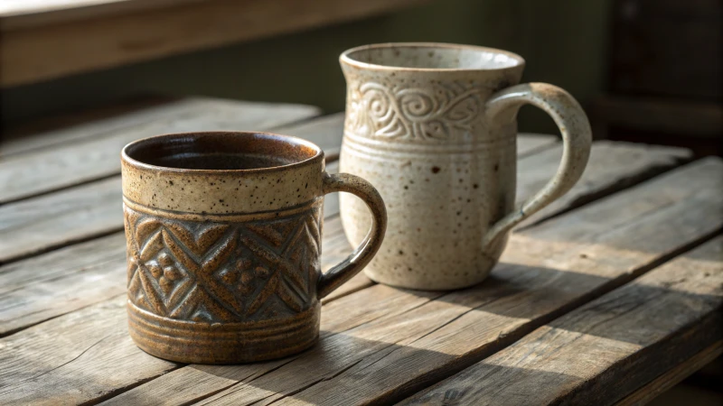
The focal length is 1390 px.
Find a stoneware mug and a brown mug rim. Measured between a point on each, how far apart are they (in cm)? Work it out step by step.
Stoneware mug: pixel (231, 244), depth ≈ 59.7 cm
Brown mug rim: pixel (221, 133), depth ≈ 64.6 cm
Difference across the image ≈ 5.1 cm
Depth difference = 64.6 - 59.7 = 4.9 cm
Total distance = √(difference across the image² + depth difference²) = √(5.1² + 4.9²) = 7.1 cm
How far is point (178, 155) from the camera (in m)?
0.639
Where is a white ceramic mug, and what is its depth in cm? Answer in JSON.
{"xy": [445, 155], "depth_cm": 69.0}
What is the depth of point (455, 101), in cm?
68.2
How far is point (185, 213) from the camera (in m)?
0.593
